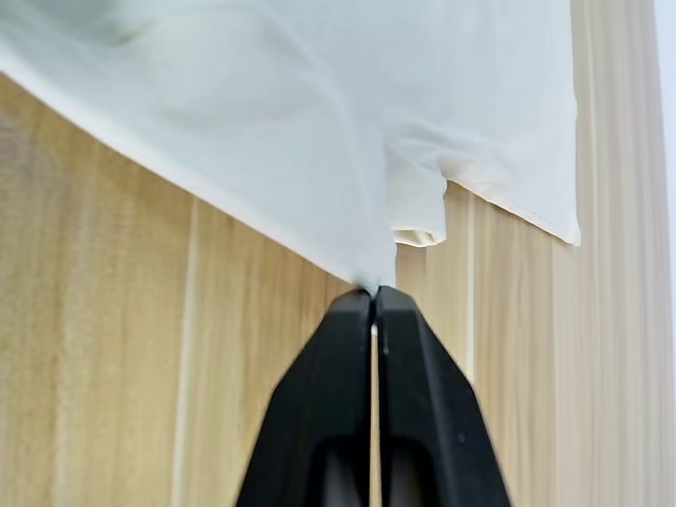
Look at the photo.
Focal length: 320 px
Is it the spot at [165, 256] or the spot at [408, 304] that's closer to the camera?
That would be the spot at [408, 304].
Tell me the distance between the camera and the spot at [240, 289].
I'd say 0.115 m.
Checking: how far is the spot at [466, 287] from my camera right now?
Its depth is about 0.207 m.
